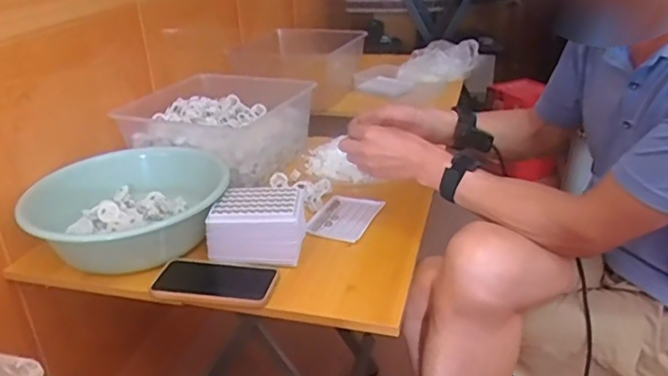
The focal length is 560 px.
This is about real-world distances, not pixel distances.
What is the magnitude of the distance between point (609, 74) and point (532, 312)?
0.314m

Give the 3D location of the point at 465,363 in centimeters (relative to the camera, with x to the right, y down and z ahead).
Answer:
(17.0, 22.7, 72.8)

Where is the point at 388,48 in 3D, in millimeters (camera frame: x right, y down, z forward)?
(230, -588, 2368)

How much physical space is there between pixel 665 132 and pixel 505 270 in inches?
9.07

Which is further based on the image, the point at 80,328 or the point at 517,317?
the point at 80,328

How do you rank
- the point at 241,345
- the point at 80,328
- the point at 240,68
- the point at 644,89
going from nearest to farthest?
1. the point at 644,89
2. the point at 80,328
3. the point at 241,345
4. the point at 240,68

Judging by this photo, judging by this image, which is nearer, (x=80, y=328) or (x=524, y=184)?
(x=524, y=184)

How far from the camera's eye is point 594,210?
0.654 meters

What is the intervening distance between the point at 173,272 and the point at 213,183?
0.595 ft

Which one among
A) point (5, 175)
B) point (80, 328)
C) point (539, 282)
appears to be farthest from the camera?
point (80, 328)

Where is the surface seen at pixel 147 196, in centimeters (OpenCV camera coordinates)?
(-31.3, 1.4, 94.3)

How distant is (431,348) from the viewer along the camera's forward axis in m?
0.745

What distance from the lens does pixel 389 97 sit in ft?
4.553

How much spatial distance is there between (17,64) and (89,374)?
566 mm

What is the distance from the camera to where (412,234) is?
2.640 feet

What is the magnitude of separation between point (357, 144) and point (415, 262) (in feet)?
0.600

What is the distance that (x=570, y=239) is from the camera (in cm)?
68.3

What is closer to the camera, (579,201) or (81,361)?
(579,201)

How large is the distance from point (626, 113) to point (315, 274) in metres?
0.446

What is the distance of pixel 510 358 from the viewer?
0.751 meters

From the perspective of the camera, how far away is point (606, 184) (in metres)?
0.630

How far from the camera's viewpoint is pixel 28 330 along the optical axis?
0.867 m

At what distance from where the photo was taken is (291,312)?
2.346 feet
